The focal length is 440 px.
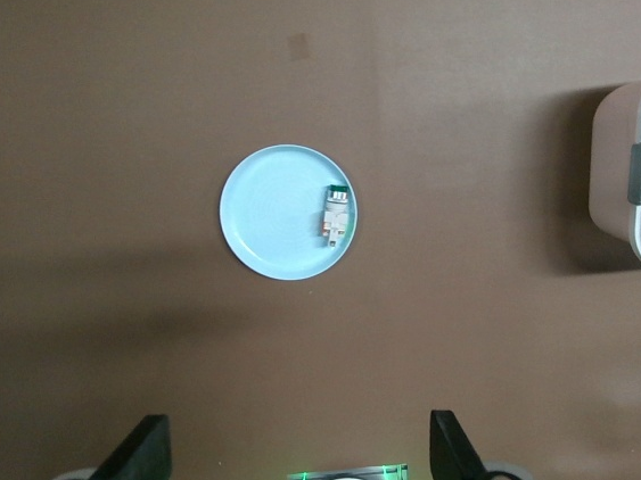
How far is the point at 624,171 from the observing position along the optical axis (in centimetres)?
47.9

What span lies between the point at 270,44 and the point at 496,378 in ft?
1.895

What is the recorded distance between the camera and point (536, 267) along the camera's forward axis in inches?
24.67

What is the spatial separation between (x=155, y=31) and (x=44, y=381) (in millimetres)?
537

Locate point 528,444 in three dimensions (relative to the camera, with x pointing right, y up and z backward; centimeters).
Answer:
(33.5, -32.9, -68.6)

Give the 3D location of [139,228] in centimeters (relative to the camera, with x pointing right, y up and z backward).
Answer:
(-25.3, 1.6, -62.1)

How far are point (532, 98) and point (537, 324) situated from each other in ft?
1.061

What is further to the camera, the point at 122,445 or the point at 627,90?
the point at 627,90

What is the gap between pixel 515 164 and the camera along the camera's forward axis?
597 millimetres

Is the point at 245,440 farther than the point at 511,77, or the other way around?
the point at 245,440

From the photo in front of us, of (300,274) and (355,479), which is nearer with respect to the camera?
(300,274)

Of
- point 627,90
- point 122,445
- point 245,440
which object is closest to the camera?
point 122,445

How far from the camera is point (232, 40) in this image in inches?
22.42

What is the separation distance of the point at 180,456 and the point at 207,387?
5.35 inches

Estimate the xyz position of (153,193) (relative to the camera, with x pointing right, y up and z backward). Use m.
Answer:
(-0.229, 0.063, -0.611)

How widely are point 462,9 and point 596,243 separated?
0.370 m

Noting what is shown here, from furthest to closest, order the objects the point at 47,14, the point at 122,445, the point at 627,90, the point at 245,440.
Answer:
the point at 245,440, the point at 47,14, the point at 627,90, the point at 122,445

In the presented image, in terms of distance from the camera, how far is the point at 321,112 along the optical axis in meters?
0.586

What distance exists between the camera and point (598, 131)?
1.823ft

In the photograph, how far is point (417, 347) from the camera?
65.4 cm

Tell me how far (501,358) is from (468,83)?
15.82 inches

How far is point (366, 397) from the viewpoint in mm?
673

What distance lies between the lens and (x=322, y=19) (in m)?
0.563
